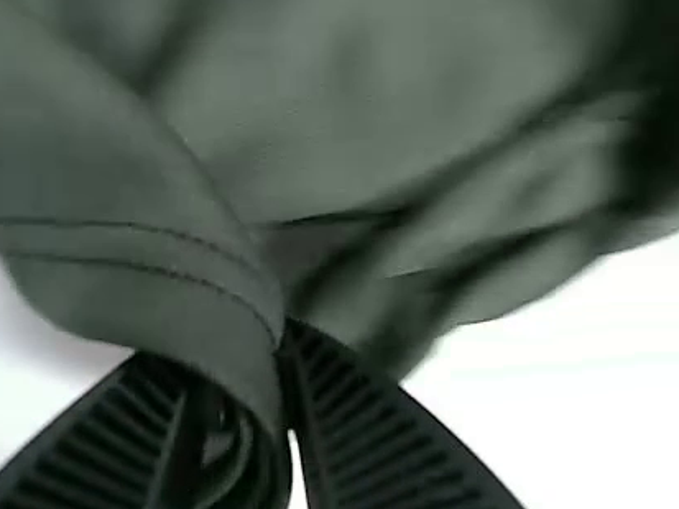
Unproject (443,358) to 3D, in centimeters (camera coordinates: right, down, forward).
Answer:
(2.9, 2.9, 21.3)

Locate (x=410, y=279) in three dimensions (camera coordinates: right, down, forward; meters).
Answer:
(0.019, 0.007, 0.199)

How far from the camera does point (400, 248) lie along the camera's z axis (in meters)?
0.20

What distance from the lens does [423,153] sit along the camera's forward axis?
0.619 feet

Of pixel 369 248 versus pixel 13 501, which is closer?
pixel 13 501

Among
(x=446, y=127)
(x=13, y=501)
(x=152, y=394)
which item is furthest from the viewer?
(x=446, y=127)

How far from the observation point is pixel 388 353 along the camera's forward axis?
20.2cm

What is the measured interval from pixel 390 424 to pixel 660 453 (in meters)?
0.16

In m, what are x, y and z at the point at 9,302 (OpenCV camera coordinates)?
(-0.089, 0.013, 0.197)

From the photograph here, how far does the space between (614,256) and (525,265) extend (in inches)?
0.99

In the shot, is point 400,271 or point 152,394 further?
point 400,271

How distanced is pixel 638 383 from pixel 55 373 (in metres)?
0.17

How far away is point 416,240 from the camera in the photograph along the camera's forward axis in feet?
0.64

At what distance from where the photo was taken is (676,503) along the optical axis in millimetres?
243

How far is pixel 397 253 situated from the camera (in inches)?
7.69

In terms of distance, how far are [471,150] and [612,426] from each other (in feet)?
0.32

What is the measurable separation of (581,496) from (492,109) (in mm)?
128

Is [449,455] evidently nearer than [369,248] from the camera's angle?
Yes

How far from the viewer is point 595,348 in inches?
8.56

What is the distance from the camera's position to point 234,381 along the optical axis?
0.376 ft

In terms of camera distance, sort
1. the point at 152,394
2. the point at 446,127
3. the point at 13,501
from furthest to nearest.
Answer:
the point at 446,127 → the point at 152,394 → the point at 13,501

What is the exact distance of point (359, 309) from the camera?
0.651 ft
